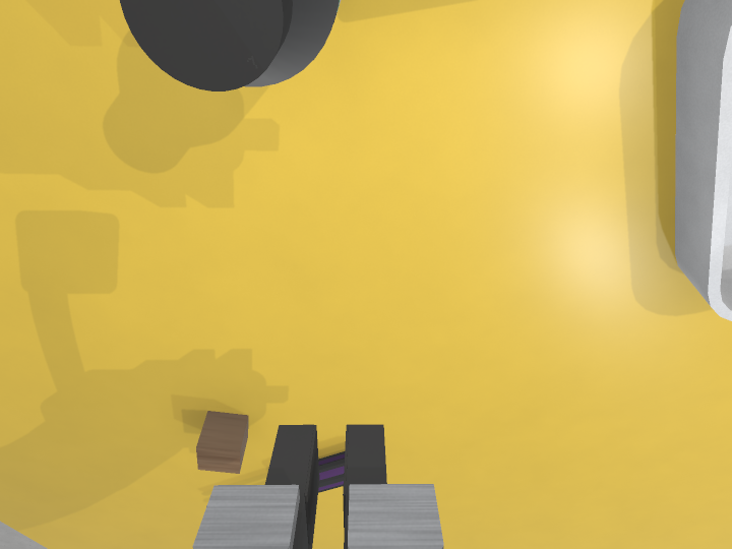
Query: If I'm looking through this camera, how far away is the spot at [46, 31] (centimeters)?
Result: 18.0
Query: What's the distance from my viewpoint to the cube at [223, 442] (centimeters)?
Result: 31.5
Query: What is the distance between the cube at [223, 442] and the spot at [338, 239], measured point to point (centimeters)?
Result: 17.0
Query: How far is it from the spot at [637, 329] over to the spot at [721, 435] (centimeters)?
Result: 14.4
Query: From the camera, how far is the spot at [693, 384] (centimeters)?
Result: 30.6
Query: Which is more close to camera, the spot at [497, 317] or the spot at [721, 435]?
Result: spot at [497, 317]
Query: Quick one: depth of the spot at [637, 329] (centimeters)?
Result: 27.6
